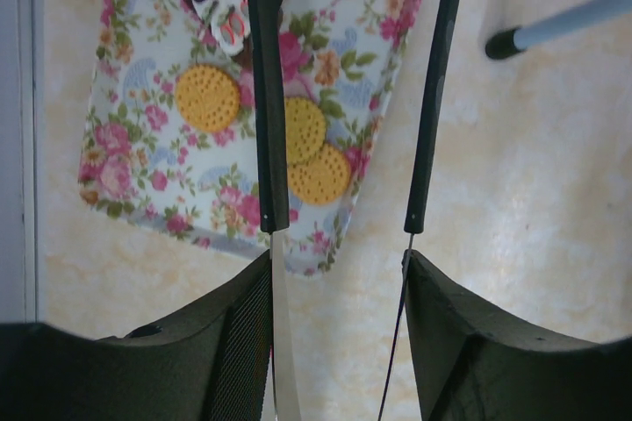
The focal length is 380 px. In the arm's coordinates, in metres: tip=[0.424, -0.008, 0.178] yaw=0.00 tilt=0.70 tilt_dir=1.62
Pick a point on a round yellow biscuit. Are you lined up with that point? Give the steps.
Round yellow biscuit: at (207, 89)
Spot straight below the gripper: (350, 205)
Error right in the picture: about -0.104 m
Error up in the picture: about 0.086 m
Picture right, in the arm's axes = (cos(yaw), sin(yaw)) = (cos(0.00), sin(0.00)) = (1.000, 0.000)
Picture up, in the arm's axes = (-sin(yaw), cos(yaw)) = (0.000, 1.000)
Move = error right * picture right + error up * picture up = -0.104 * (1.000, 0.000) + 0.086 * (0.000, 1.000) = (-0.104, 0.086) m
Target = tip + move = (0.424, -0.008) + (-0.104, 0.086) = (0.320, 0.078) m
Length of the move = sqrt((-0.104)^2 + 0.086^2) = 0.135 m
Lined up (within 0.02 m)? 0.135 >= 0.02, so no
